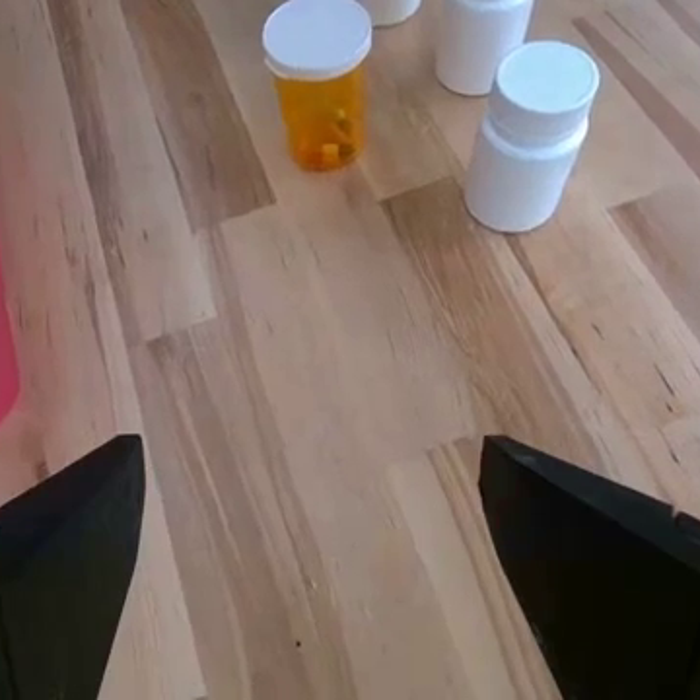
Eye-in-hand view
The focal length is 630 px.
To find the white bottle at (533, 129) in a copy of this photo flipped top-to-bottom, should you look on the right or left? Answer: right
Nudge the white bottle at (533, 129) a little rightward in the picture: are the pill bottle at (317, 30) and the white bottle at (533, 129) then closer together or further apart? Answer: further apart
